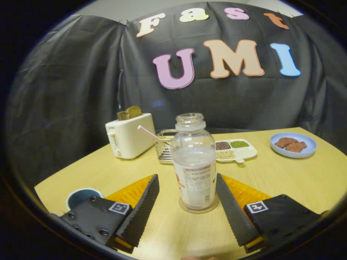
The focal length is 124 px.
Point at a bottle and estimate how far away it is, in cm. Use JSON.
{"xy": [193, 162], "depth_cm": 14.1}
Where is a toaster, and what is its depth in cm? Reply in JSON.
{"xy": [130, 136], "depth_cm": 41.0}
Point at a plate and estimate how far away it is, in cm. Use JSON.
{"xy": [277, 147], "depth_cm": 31.9}
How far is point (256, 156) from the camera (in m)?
0.332
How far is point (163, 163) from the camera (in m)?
0.372
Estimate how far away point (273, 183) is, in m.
0.206
